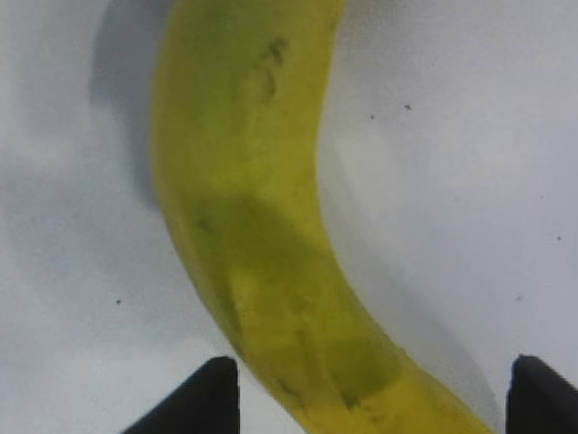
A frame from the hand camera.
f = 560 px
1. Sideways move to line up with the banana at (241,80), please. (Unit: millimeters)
left 25 millimeters
